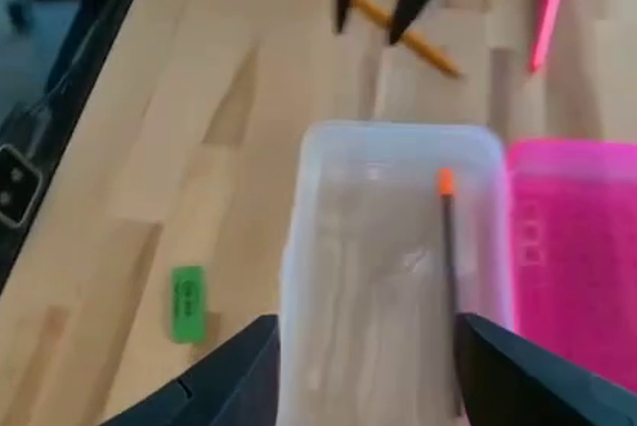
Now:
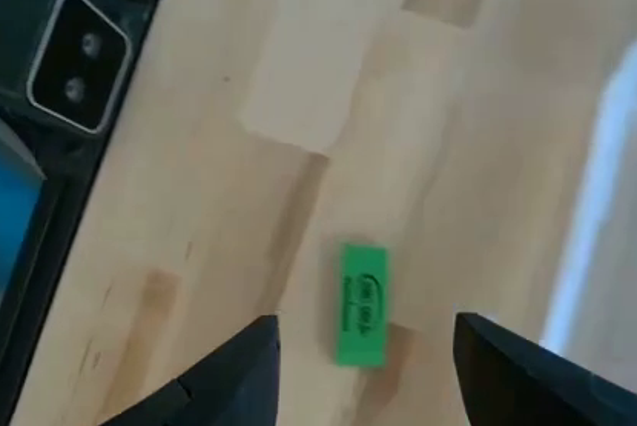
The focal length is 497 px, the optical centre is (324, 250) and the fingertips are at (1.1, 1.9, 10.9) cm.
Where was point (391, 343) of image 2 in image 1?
[207, 323]
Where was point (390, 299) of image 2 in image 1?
[205, 297]
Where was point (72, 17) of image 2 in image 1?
[6, 159]
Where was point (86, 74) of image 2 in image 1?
[13, 190]
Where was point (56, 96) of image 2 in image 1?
out of view
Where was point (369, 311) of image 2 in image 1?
[190, 302]
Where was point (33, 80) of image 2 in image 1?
out of view
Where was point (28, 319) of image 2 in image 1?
out of view
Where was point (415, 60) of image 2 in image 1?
[211, 167]
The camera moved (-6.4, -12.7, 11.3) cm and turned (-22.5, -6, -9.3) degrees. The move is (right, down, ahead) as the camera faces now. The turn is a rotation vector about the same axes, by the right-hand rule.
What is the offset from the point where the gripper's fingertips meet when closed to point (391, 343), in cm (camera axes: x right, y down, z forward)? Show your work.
Same point in image 1: (207, 323)
Lens distortion: small
With the camera's turn undone = (207, 323) rotated by (22.5, 6, 9.3) degrees = (265, 110)
Parallax in y = 110 - 343 = -233 px
Pixels from centre = 110 - 250 = -140 px
Depth = (focal length * move down - pixels from centre * move ahead) / parallax = (497 * (-12.7) - (-140) * 11.3) / (-233) = (-6311.9 - (-1582)) / (-233) = -4729.9 / (-233) = 20.3 cm
Right of the camera = (x - centre x) * depth / focal length = (391 - 324) * 20.3 / 497 = 2.7 cm
Down from the camera = (y - centre y) * depth / focal length = (343 - 250) * 20.3 / 497 = 3.8 cm
Offset = (right, down, depth) - fingertips = (2.7, 3.8, 20.3) - (1.1, 1.9, 10.9) = (1.6, 1.9, 9.4) cm
If I closed now, would that point be between the fingertips? no
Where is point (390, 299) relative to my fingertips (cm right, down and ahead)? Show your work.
Same point in image 1: (205, 297)
Lens distortion: small
With the camera's turn undone = (205, 297) rotated by (22.5, 6, 9.3) degrees = (265, 82)
Parallax in y = 82 - 299 = -217 px
Pixels from centre = 82 - 250 = -168 px
Depth = (focal length * move down - pixels from centre * move ahead) / parallax = (497 * (-12.7) - (-168) * 11.3) / (-217) = (-6311.9 - (-1898.4)) / (-217) = -4413.5 / (-217) = 20.3 cm
Right of the camera = (x - centre x) * depth / focal length = (390 - 324) * 20.3 / 497 = 2.7 cm
Down from the camera = (y - centre y) * depth / focal length = (299 - 250) * 20.3 / 497 = 2.0 cm
Offset = (right, down, depth) - fingertips = (2.7, 2.0, 20.3) - (1.1, 1.9, 10.9) = (1.6, 0.1, 9.4) cm
If I closed now, would that point be between the fingertips? no
